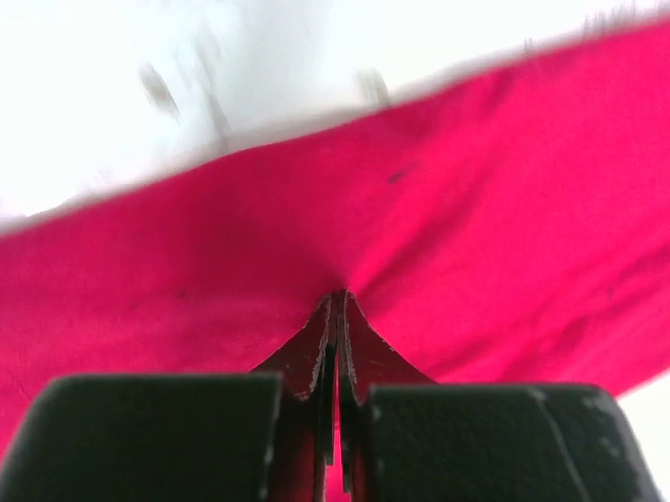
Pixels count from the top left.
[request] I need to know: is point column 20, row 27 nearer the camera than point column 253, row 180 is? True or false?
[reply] True
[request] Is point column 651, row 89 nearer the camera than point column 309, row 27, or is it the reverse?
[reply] point column 309, row 27
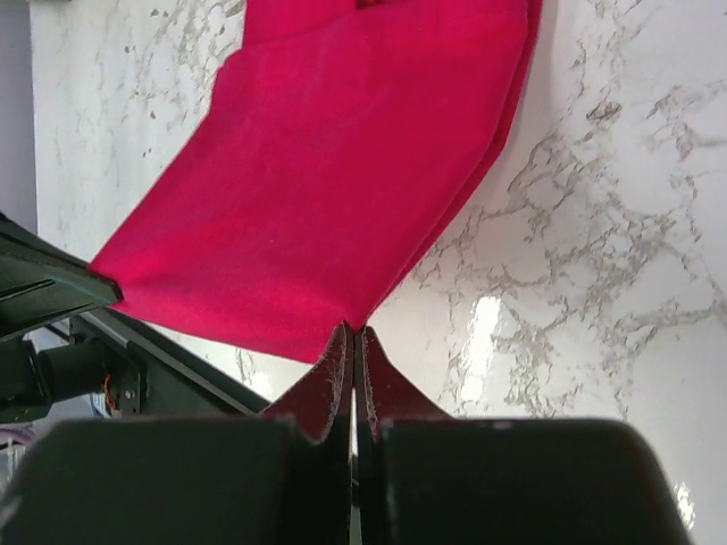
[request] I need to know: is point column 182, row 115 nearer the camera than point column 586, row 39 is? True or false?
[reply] False
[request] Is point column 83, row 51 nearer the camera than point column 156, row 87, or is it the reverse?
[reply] point column 156, row 87
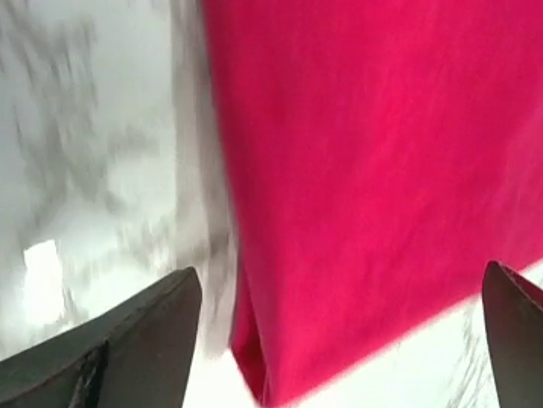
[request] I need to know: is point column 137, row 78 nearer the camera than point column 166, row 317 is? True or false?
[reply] False
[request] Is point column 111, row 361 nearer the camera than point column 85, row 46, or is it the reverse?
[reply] point column 111, row 361
